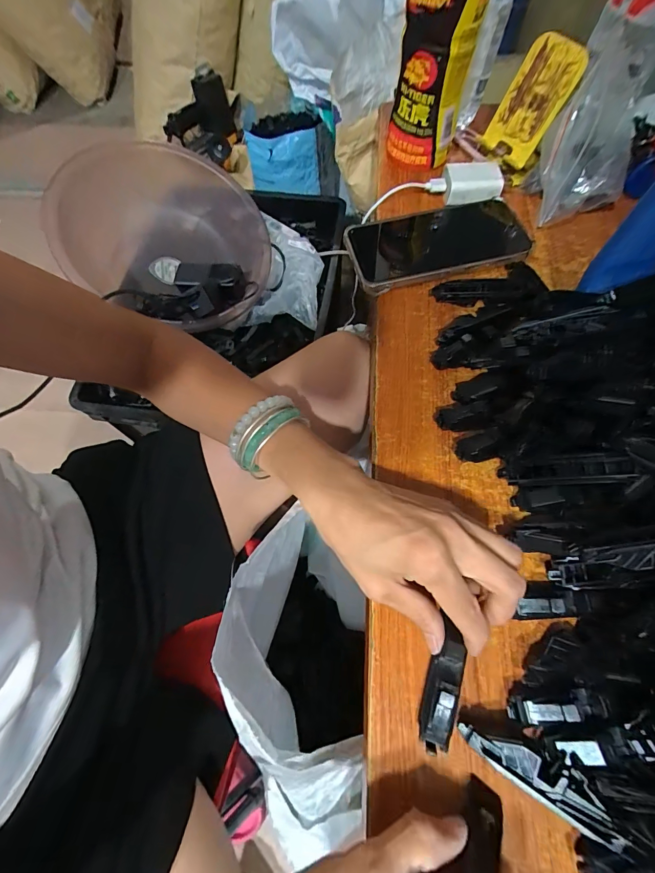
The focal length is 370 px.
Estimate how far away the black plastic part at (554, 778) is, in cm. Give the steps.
Opposite edges: (461, 720), (629, 844)
True size ≈ 10.7 cm
Size in pixels = √((629 − 461)² + (844 − 720)²) = 209 px
Depth = focal length × true size / size in pixels = 370 × 10.7 / 209 = 18.9 cm
